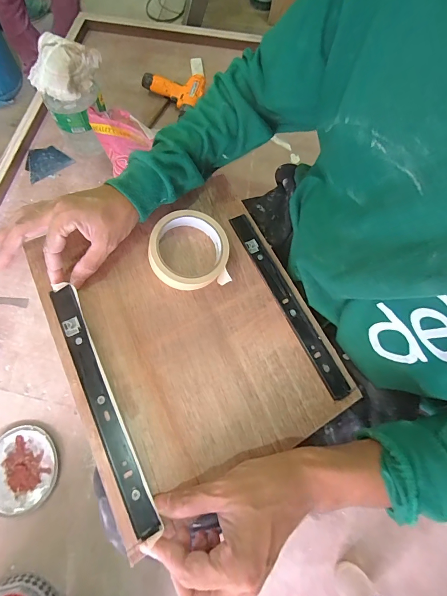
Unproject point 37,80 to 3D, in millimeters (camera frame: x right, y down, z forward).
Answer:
(-412, -480, 605)

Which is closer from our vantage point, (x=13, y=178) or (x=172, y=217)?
(x=172, y=217)

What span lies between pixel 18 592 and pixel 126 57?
4.309 feet

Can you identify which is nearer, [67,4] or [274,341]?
[274,341]

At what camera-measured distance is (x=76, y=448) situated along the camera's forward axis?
28.86 inches

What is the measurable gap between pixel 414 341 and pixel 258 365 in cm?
15.5

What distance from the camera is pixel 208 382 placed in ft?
1.238

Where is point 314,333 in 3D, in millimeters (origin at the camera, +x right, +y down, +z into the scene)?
(103, 34, 423)

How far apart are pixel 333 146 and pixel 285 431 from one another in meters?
0.313

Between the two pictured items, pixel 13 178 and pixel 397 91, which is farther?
pixel 13 178

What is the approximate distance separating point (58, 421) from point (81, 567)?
0.249 metres

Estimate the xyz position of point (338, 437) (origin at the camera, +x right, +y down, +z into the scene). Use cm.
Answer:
(11.9, 14.1, 41.6)

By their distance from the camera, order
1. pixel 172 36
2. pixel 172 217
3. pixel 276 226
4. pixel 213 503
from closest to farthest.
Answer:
1. pixel 213 503
2. pixel 172 217
3. pixel 276 226
4. pixel 172 36

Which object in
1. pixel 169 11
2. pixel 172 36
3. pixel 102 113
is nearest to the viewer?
pixel 102 113

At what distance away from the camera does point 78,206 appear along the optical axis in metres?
0.312

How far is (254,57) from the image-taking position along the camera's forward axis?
1.121 feet

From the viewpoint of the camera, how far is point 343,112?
12.15 inches

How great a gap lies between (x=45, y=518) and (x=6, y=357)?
0.321 meters

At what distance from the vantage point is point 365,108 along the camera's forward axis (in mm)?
284

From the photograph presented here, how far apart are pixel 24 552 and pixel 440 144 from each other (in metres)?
0.898

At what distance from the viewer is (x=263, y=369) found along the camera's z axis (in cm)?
39.8

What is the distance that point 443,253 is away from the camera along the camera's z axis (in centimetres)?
26.1

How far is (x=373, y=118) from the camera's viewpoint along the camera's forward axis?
282mm
